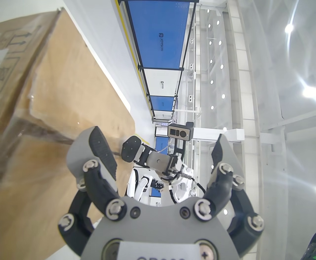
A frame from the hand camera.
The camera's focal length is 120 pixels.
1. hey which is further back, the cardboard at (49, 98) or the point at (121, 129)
the point at (121, 129)
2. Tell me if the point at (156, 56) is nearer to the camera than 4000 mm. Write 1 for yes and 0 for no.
1
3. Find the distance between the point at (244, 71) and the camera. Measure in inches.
203.1 in
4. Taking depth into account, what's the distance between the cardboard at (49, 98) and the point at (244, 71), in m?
6.880 m
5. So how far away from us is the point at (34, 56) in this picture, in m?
0.086 m
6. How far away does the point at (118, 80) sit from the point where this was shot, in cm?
204.0 cm
